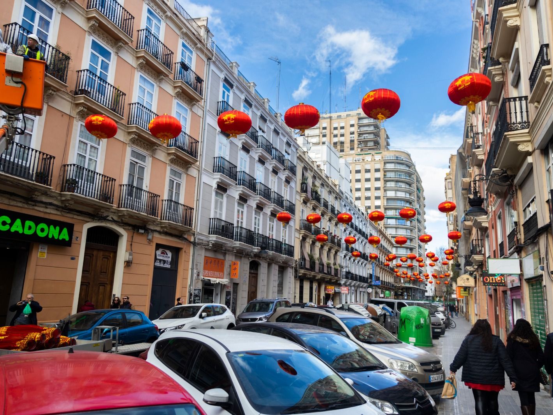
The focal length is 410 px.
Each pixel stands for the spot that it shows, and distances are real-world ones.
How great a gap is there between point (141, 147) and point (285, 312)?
1239cm

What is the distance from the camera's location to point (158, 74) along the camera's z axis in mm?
20562

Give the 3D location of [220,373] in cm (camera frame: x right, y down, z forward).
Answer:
(-59, 175, 429)

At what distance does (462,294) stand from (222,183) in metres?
21.3

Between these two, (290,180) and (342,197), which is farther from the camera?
(342,197)

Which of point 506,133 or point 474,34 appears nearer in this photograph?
point 506,133

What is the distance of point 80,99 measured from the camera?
51.2 ft

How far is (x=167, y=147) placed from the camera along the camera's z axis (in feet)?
67.9

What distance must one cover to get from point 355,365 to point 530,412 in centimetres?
281

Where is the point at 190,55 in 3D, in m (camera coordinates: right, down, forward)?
(-4.93, -8.73, 23.35)

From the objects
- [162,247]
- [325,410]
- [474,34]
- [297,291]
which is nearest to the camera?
[325,410]

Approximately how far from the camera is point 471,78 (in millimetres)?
8781

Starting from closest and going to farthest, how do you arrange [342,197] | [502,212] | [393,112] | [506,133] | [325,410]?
1. [325,410]
2. [393,112]
3. [506,133]
4. [502,212]
5. [342,197]

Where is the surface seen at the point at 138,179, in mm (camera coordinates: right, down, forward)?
(-6486, -1322, 19105)

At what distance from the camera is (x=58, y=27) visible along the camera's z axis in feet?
50.5

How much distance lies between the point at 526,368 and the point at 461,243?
5092 cm

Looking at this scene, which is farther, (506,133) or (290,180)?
(290,180)

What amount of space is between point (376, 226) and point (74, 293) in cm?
6092

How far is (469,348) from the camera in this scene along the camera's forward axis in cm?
628

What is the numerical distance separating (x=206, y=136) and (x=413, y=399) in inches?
809

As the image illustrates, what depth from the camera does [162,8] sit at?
68.3 ft

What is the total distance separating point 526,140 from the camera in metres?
11.4

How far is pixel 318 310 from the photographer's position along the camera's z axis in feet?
31.8
